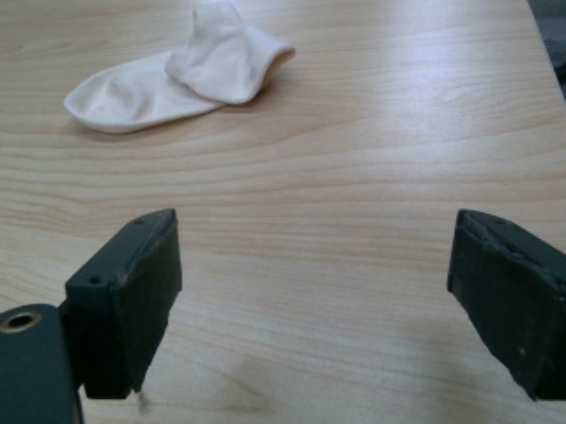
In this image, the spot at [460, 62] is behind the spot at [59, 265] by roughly 0.049 m.
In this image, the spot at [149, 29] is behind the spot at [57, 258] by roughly 0.145 m.
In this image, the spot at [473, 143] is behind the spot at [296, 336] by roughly 0.043 m.
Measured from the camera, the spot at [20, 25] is 0.361 m away.
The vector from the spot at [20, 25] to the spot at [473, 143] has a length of 0.412 m.
